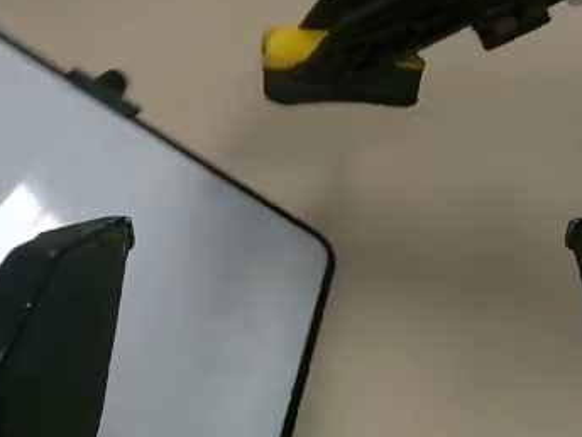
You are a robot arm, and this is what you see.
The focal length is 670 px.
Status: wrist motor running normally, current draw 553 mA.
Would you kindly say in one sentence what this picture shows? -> It shows a black-framed white board on a beige background, with dark gripper fingers at the sides and a black and yellow object beside a black mechanical part at the top.
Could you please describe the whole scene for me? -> A glossy white board with a black frame and a rounded corner fills much of the left side, against a plain beige surface. At the top, a black mechanical part is next to a black and yellow object that looks like an eraser. Dark gripper fingers show at the lower left and at the right edge.
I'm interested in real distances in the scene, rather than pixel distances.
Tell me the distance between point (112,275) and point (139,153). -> 18.1cm
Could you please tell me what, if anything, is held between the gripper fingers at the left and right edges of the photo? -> Nothing appears to be held between those two fingers.
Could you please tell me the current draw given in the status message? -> The current draw is 553 mA.
